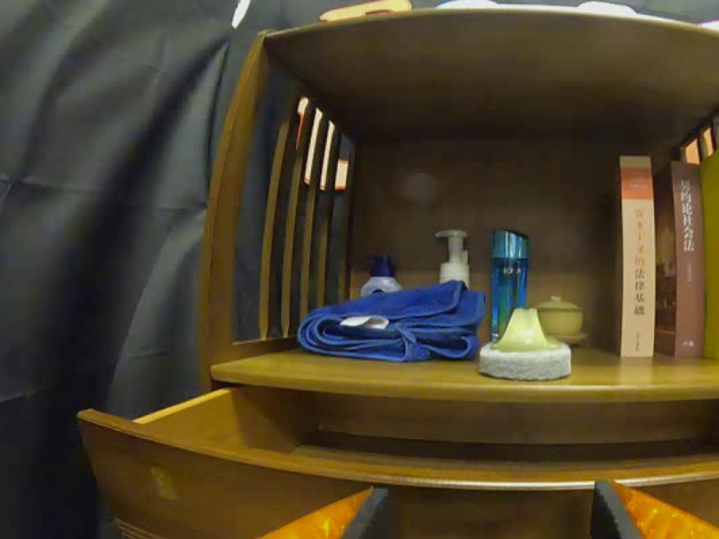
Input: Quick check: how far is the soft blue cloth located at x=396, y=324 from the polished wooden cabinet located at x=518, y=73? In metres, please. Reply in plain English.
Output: About 0.421 m apart.
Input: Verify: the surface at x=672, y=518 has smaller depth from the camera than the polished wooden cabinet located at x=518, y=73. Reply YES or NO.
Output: YES
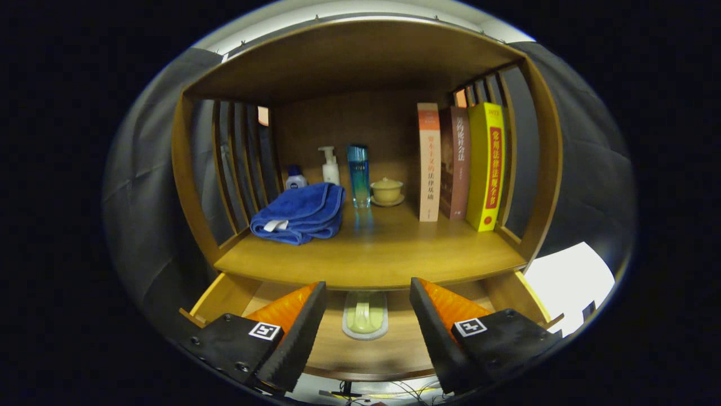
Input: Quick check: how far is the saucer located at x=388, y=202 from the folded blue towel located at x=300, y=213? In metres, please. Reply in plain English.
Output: About 0.259 m apart.
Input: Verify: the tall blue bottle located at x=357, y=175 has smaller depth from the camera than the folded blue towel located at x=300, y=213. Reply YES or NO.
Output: NO
